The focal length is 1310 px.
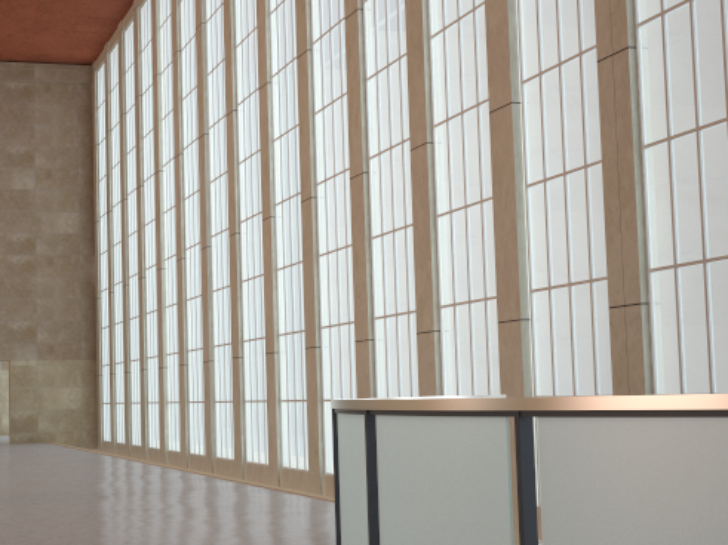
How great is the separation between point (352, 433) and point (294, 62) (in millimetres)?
22121

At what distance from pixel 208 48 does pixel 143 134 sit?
9956mm

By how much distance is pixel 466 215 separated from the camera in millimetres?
23334

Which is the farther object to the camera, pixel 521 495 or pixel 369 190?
pixel 369 190

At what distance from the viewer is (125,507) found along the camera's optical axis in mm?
21901

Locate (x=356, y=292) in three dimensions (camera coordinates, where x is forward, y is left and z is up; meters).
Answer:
(27.98, 0.17, -0.43)

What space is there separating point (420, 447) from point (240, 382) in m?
27.2

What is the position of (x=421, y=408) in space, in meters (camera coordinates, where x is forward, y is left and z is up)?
(9.38, -0.40, -0.96)

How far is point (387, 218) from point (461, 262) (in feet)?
11.7

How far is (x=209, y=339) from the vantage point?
130 feet

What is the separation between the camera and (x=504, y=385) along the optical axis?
855 inches

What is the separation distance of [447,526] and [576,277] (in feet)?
36.8

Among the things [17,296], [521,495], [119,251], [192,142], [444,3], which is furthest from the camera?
[17,296]

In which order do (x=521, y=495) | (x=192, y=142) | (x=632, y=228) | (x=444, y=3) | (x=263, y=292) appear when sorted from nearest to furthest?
(x=521, y=495) < (x=632, y=228) < (x=444, y=3) < (x=263, y=292) < (x=192, y=142)

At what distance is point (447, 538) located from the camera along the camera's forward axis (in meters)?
9.14

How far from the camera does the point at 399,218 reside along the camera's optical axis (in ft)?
86.0

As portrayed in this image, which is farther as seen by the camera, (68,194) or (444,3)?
(68,194)

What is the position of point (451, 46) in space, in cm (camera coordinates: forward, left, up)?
(2400, -154, 406)

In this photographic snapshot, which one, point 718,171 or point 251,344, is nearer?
point 718,171

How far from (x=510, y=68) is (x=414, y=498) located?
13072 mm

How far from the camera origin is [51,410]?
189ft

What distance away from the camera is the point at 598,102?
764 inches

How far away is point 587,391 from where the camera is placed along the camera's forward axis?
1961cm
